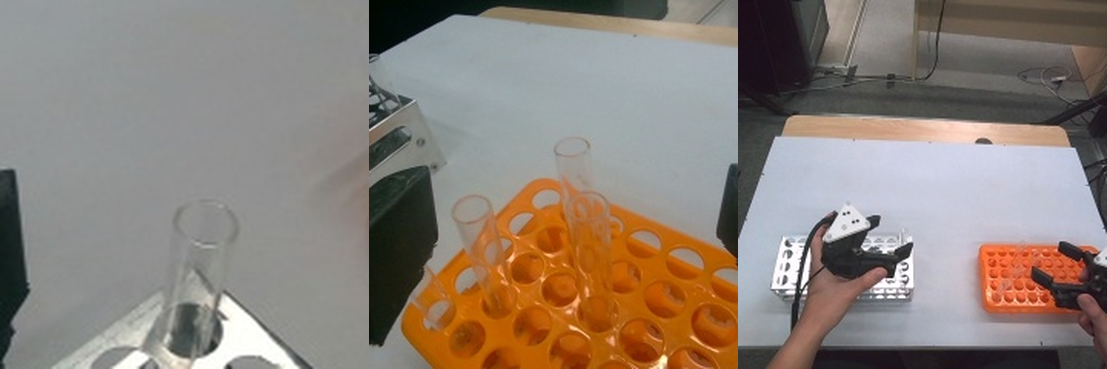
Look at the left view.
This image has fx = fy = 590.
- range pixel <337, 25> to pixel <68, 31> (centimeters): 20.3
- more distant: pixel <337, 25> or pixel <79, 41>: pixel <337, 25>
- straight-line distance pixel <119, 87> to pixel <79, 41> (centimeters): 5.0
